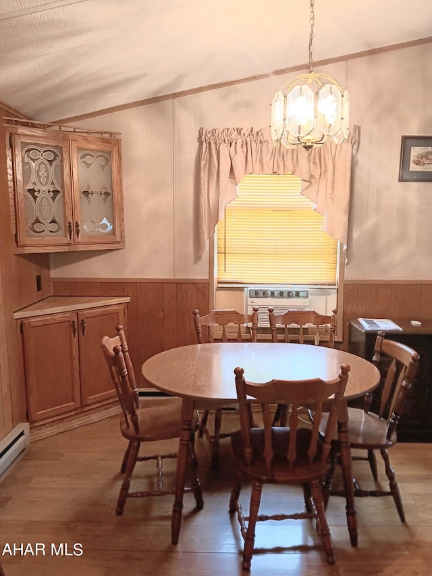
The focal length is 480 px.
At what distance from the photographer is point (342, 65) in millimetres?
3521

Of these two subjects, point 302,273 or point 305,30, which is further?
point 302,273

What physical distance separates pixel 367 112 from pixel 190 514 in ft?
9.76

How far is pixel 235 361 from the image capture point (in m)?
2.60

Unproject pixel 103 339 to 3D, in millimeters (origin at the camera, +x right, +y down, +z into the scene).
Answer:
(-576, 266, 2441)

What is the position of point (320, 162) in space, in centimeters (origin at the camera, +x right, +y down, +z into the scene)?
(78, -93, 354)

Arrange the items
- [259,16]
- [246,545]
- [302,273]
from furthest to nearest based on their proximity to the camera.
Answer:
1. [302,273]
2. [259,16]
3. [246,545]

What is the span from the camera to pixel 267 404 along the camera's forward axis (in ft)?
6.23

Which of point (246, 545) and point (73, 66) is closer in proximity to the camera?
point (246, 545)

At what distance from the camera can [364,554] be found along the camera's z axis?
2182 millimetres

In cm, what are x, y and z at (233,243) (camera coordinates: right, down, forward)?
(14, -36, 380)

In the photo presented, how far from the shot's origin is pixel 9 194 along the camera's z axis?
304 cm

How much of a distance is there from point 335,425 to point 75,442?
1982 mm

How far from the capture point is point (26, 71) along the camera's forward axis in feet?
8.52

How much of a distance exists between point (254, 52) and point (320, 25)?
438 mm

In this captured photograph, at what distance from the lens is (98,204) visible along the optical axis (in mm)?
3549

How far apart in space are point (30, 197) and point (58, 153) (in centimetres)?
37

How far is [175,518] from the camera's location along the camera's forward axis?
2.24 metres

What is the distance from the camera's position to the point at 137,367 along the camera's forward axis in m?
3.94

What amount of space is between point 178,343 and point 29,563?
198 centimetres

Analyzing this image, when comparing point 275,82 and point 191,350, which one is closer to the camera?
point 191,350

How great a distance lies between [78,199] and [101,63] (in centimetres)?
102

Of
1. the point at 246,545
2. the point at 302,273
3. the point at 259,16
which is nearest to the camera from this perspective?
the point at 246,545
